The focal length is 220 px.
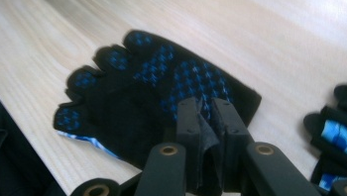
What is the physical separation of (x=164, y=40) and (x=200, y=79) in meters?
0.041

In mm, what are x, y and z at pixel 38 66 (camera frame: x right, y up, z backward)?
(-107, 25, -176)

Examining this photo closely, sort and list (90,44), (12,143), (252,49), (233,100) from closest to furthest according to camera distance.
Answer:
(233,100)
(252,49)
(90,44)
(12,143)

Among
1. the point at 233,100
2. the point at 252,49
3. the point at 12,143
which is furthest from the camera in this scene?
the point at 12,143

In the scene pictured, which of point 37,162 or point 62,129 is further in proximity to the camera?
point 37,162

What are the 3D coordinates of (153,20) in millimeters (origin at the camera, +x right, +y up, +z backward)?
(-16, 64, -179)

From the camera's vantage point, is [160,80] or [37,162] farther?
[37,162]

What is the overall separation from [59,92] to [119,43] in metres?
0.058

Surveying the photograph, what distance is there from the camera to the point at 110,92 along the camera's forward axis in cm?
14.5

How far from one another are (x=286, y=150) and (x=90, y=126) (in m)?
0.120

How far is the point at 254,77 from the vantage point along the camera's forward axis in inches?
5.68

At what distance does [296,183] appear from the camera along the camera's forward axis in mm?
52

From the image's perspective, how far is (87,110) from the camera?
14.3 cm

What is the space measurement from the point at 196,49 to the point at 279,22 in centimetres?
6.6

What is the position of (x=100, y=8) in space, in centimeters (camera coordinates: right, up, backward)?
(-6.4, 7.9, -19.3)

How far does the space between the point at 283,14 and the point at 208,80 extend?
88mm

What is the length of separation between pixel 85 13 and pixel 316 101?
0.194 metres

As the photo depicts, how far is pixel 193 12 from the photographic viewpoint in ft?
0.577

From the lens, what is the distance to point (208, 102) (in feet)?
0.374

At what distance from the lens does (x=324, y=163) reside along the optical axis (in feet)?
0.358

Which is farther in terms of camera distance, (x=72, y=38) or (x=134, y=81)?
(x=72, y=38)

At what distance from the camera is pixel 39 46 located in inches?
7.28

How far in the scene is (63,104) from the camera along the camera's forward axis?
0.151 meters
